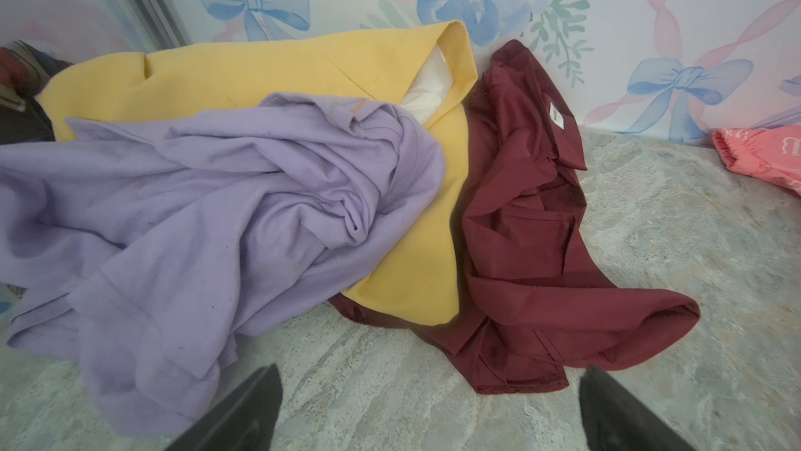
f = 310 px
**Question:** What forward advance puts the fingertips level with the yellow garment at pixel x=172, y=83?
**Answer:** 19.6cm.

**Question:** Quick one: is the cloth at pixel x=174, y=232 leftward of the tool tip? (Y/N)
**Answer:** Y.

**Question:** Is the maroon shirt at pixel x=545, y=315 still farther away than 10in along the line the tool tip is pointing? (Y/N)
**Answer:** N.

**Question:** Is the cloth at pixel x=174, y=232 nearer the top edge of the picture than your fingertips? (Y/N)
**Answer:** Y.

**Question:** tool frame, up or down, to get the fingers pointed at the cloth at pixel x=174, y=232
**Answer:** Move down.

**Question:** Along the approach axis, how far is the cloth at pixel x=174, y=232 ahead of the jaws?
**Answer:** Looks like 12.3cm.

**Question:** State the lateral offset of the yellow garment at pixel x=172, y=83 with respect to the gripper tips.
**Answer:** Best guess: 19.7cm left.

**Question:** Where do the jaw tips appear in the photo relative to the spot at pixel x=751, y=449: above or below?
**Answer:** In the photo, the jaw tips are above the spot at pixel x=751, y=449.

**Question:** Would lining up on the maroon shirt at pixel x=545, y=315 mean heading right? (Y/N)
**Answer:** Y.

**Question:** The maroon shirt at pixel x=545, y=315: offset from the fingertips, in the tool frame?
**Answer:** Shift 9.0cm right, 8.9cm down and 11.2cm forward.

